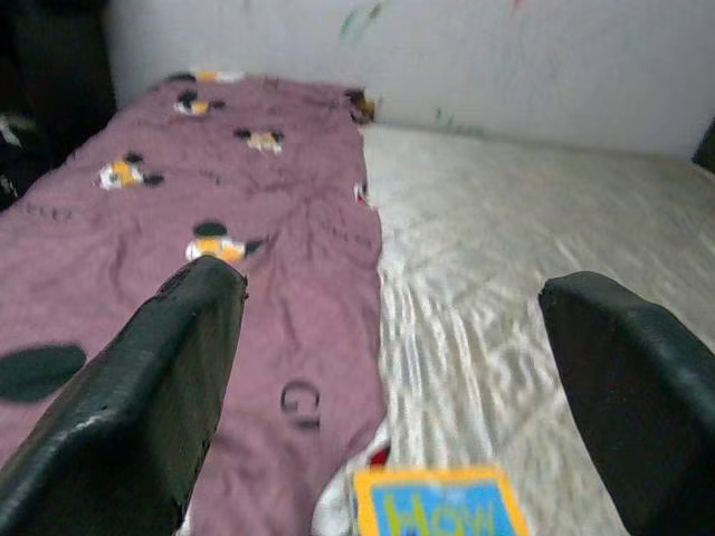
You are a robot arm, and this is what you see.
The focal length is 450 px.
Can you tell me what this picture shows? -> Two dark gripper fingers reach over a pale, shiny surface partly covered by a mauve cloth with cartoon mouse prints, with a blue and orange item at the bottom edge and a light wall behind.
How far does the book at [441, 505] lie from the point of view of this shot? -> Approximately 44cm
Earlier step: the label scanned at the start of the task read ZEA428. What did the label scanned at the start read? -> It read ZEA428.
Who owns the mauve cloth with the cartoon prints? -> I can't tell from the photo who owns it.
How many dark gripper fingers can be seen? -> There are two dark gripper fingers in view.
